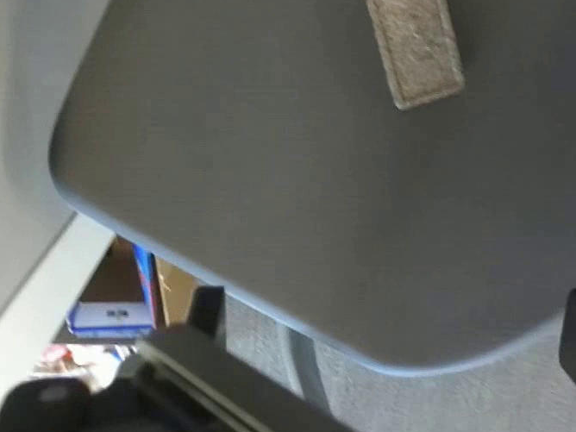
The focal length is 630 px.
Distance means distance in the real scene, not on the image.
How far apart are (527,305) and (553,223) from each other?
7.7 centimetres

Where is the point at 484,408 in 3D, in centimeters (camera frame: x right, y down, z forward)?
(50.3, 49.4, 163.0)

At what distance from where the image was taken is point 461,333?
57.1 centimetres

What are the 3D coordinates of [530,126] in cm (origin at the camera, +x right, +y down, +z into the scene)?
(18.4, -6.8, 48.3)

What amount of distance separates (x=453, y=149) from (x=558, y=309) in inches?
6.79

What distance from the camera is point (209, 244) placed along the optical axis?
0.555m

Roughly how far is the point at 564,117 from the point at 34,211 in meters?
0.506

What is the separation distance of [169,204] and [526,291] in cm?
31.4

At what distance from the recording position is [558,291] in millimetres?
538

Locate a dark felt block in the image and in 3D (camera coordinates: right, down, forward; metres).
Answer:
(408, 5), at (0.084, -0.147, 0.444)

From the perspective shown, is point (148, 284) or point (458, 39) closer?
point (458, 39)

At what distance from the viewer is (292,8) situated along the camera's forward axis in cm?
46.2

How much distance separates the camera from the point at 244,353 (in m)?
1.589

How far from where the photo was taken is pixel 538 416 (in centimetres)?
163.1

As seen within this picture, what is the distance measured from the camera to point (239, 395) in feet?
0.315

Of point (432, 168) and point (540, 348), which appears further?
point (540, 348)

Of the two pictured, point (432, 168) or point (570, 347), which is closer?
point (570, 347)

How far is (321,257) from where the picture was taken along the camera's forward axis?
549 millimetres
